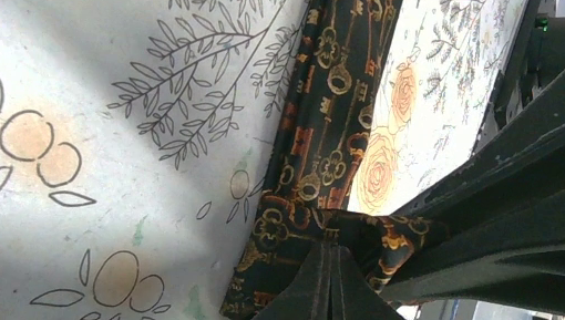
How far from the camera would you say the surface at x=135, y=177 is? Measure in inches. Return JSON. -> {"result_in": 4.4}
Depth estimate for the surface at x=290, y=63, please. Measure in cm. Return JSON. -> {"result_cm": 15.3}
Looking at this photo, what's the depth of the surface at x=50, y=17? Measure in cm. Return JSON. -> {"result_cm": 9.5}
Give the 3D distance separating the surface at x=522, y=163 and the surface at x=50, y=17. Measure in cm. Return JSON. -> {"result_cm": 9.9}
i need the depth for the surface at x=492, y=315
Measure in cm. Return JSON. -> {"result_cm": 39.8}
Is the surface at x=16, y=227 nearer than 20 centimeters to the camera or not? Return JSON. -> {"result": true}
